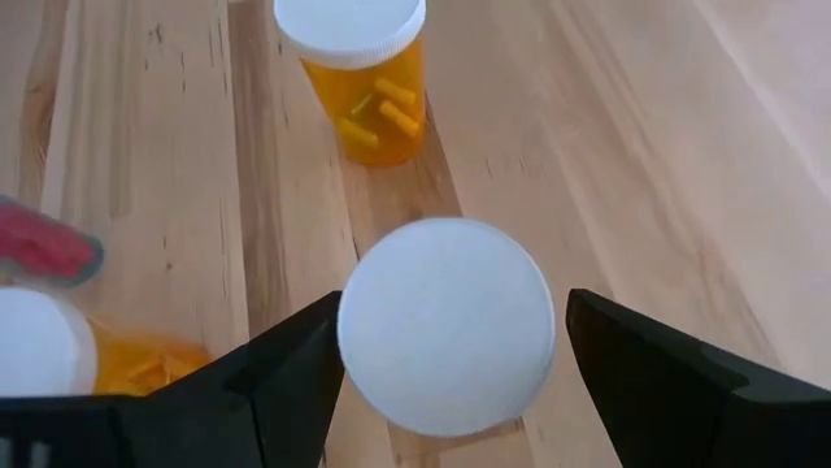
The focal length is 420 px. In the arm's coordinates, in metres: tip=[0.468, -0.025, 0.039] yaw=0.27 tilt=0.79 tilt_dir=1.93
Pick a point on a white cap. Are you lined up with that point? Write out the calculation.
White cap: pixel (446, 316)
Where the gripper would land if lowered straight down: (467, 306)
Gap right in the picture ~ -0.004 m
Gap up in the picture ~ -0.008 m
Picture right, in the arm's axes = (cos(yaw), sin(yaw)) = (cos(0.27), sin(0.27)) = (0.964, 0.267)
Picture up, in the arm's axes = (-sin(yaw), cos(yaw)) = (-0.267, 0.964)
Move = gap right * picture right + gap up * picture up = -0.004 * (0.964, 0.267) + (-0.008) * (-0.267, 0.964) = (-0.002, -0.009) m
Goal = tip + move = (0.468, -0.025) + (-0.002, -0.009) = (0.466, -0.034) m
Length of the move = sqrt((-0.002)**2 + (-0.009)**2) = 0.009 m
Lined up (within 0.02 m)? 0.009 < 0.02, so yes
